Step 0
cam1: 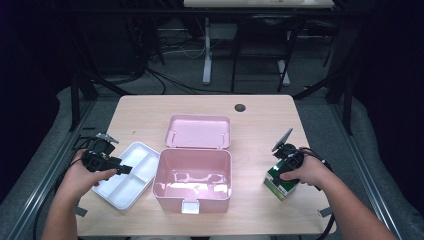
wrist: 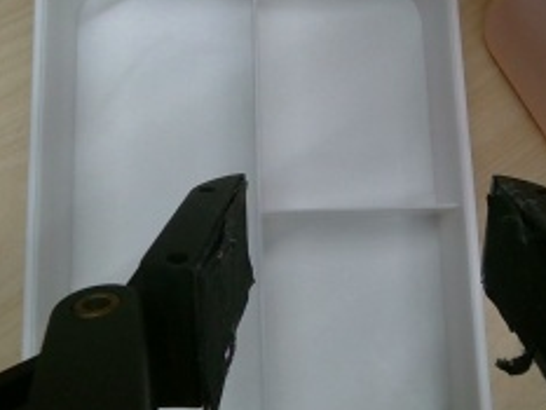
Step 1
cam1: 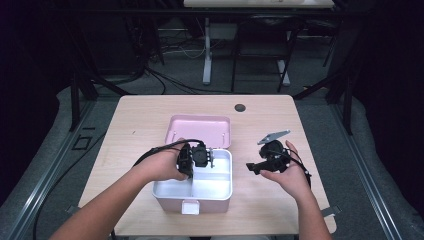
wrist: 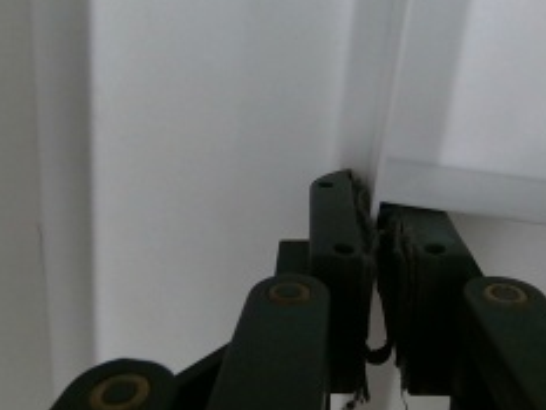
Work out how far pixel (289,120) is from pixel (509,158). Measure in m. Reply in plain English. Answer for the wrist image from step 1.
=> The actual distance between pixel (289,120) and pixel (509,158) is close to 0.068 metres.
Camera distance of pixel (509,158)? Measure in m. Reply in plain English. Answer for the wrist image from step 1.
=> As far as I can tell, pixel (509,158) is 0.145 metres from the camera.
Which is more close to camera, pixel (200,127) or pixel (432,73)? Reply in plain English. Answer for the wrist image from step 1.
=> Comparing how far pixel (200,127) and pixel (432,73) are from the camera, the nearer is pixel (432,73).
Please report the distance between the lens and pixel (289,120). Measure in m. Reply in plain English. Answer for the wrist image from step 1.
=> Pixel (289,120) has a depth from the camera of 0.160 metres.
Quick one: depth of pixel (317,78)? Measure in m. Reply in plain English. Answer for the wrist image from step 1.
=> In camera coordinates, pixel (317,78) has a depth of 0.151 metres.
